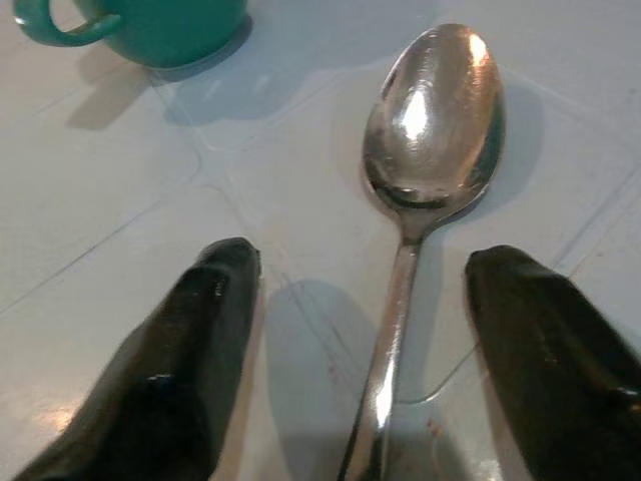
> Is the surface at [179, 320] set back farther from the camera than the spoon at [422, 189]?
No
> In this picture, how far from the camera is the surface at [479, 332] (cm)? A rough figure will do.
Looks like 10cm.
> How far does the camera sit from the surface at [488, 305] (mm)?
Around 92mm.
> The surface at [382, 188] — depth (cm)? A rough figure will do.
Looks like 12cm.
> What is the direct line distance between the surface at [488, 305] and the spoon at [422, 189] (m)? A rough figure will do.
approx 0.04m
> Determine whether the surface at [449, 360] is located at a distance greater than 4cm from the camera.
Yes
